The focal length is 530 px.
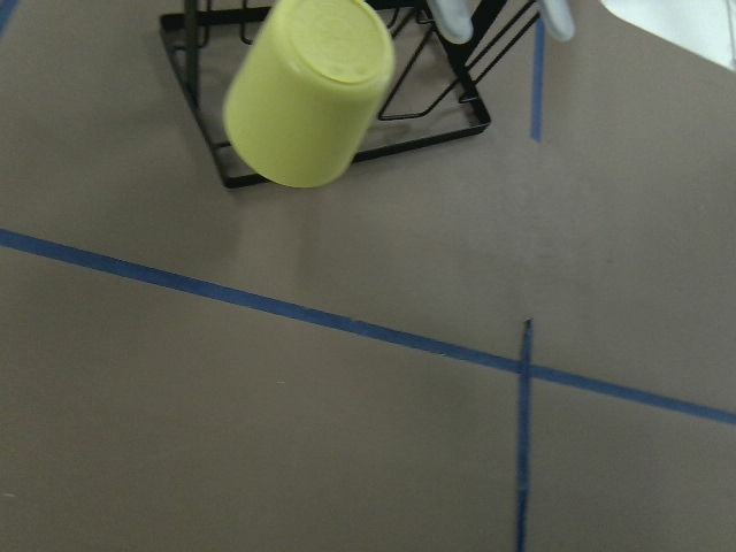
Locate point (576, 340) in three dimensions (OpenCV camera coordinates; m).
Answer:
(0.165, 0.049, 0.423)

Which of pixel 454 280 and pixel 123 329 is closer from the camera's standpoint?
pixel 123 329

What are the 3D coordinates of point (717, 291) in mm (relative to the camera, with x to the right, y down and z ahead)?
(318, 11, 486)

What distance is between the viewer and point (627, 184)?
1.620 feet

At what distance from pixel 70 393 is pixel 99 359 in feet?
0.078

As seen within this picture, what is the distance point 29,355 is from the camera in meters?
0.306

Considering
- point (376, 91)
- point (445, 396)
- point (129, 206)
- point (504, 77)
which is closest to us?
point (376, 91)

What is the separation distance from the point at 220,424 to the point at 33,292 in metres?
0.135

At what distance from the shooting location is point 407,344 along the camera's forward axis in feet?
1.242

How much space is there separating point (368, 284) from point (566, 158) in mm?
231

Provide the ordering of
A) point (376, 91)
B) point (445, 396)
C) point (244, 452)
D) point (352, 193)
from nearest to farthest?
point (376, 91) < point (244, 452) < point (445, 396) < point (352, 193)

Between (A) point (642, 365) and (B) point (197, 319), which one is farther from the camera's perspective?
(A) point (642, 365)

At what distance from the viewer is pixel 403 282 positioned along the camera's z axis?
393 millimetres

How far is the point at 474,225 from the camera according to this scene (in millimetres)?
427

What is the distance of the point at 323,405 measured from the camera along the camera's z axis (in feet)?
1.141

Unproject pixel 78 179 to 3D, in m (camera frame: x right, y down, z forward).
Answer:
(-0.186, -0.064, 0.344)

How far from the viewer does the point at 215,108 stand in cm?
38.8

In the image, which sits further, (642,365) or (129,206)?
(642,365)

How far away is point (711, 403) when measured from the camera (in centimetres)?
44.4

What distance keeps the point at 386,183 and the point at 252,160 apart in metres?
0.144

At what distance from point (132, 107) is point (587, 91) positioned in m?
0.406

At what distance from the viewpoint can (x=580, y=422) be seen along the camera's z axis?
0.401 meters

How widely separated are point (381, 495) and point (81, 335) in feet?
0.683
